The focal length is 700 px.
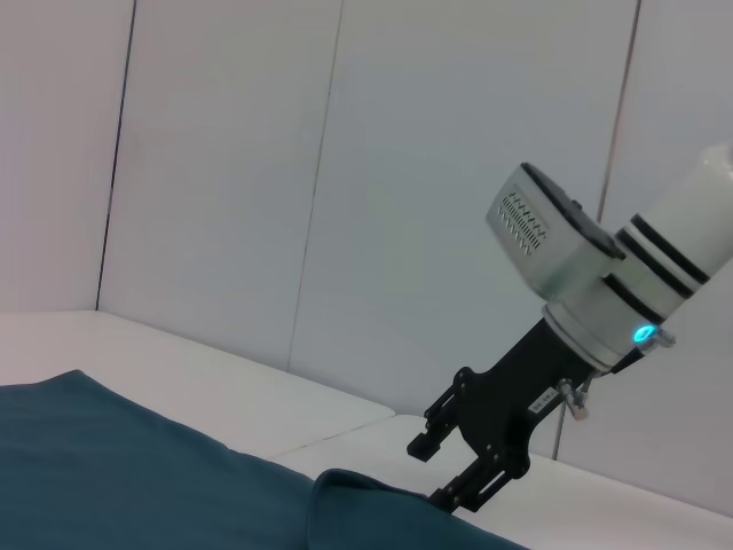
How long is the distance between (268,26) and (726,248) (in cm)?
77.1

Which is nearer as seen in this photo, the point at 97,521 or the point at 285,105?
the point at 97,521

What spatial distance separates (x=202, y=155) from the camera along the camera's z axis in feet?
3.508

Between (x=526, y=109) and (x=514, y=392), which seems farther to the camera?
(x=526, y=109)

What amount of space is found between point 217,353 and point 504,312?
43.4 centimetres

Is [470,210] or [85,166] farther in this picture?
[85,166]

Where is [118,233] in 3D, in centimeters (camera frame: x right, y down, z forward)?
(-39.5, -7.7, 115.3)

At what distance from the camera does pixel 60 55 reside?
1.030 m

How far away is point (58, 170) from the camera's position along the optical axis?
42.05 inches

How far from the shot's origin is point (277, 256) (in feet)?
3.297

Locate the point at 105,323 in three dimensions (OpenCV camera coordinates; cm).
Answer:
(-39.1, 6.8, 108.5)

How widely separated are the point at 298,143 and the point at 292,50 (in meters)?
0.131

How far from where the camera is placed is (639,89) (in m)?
0.762

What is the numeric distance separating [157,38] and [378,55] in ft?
1.296

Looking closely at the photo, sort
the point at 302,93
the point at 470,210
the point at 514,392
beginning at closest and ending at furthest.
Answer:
the point at 514,392 < the point at 470,210 < the point at 302,93

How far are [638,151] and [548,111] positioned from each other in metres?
0.113

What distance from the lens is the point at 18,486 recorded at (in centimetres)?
50.6

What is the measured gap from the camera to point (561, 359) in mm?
455

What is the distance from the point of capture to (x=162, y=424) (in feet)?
2.180

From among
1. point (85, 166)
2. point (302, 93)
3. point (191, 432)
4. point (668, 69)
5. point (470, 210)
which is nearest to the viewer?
point (191, 432)

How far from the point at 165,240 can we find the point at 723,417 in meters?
0.807

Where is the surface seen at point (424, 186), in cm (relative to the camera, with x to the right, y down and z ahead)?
(8.3, -12.0, 88.9)

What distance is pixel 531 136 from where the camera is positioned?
0.820 metres
